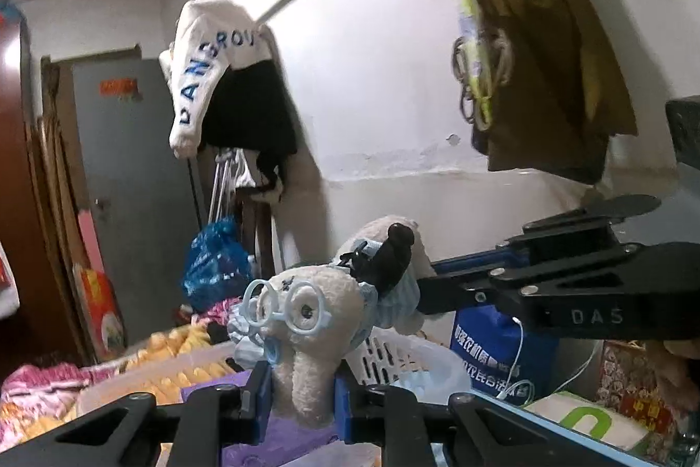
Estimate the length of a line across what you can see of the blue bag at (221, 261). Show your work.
Physical span ≈ 29.8 cm
Edges: (183, 277), (246, 251)
Apparent span = √((246 - 183)² + (277 - 251)²) = 68 px
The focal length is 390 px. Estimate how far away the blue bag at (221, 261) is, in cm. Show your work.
Depth = focal length × physical span / apparent span = 390 × 29.8 / 68 = 170.9 cm
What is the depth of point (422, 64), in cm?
81.9
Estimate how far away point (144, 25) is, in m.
2.315
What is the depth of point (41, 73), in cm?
201.7
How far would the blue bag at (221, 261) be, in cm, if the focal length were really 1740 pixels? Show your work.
Depth = focal length × physical span / apparent span = 1740 × 29.8 / 68 = 762.5 cm
